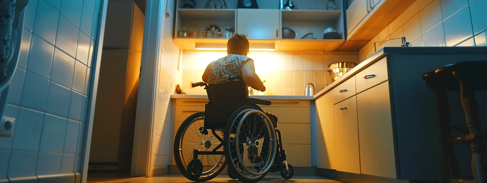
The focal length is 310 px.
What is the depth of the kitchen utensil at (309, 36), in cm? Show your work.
Endpoints: (300, 38), (316, 38)
True span: about 19.0 cm
Span in pixels = 316 - 300 = 16 px
Depth = focal length * true span / span in pixels = 310 * 19.0 / 16 = 368.1 cm
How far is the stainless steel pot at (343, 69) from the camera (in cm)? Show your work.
Endpoints: (331, 80), (356, 63)
True span: about 33.0 cm
Span in pixels = sqrt((356 - 331)^2 + (80 - 63)^2) = 30 px
Depth = focal length * true span / span in pixels = 310 * 33.0 / 30 = 341.0 cm
